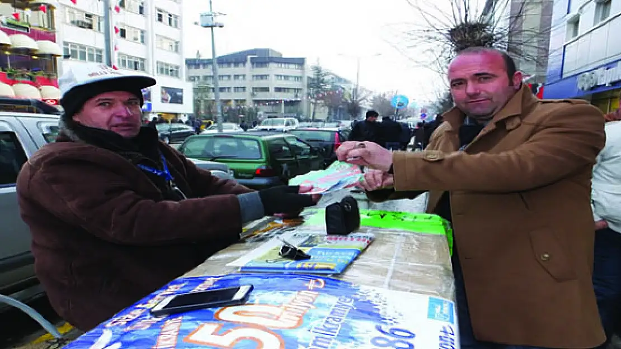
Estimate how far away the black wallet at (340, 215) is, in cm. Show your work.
Edge pixels: (345, 196), (345, 235)
Actual size parallel to the image plane ≈ 17.6 cm
Size in the image = 235 − 196 = 39 px
Focal length ≈ 410 px
Distance from the camera = focal length × actual size ÷ size in the image = 410 × 17.6 ÷ 39 = 185.0 cm
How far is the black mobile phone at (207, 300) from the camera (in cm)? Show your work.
Edge pixels: (152, 308), (250, 293)
Actual size parallel to the image plane ≈ 25.9 cm
Size in the image = √((250 − 152)² + (308 − 293)²) = 99 px
Distance from the camera = focal length × actual size ÷ size in the image = 410 × 25.9 ÷ 99 = 107.3 cm
